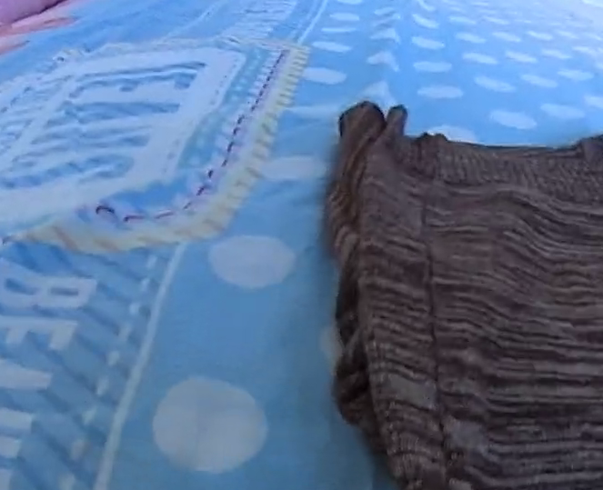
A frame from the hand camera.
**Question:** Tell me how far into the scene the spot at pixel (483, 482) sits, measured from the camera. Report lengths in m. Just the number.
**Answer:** 0.114

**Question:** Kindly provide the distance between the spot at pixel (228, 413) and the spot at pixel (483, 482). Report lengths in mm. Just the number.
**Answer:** 69

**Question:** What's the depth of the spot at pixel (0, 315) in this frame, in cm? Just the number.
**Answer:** 17.9

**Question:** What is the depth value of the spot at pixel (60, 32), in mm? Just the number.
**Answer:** 577

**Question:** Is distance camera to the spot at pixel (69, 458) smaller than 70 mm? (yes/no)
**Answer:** no

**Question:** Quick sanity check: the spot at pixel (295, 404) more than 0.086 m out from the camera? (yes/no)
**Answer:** yes

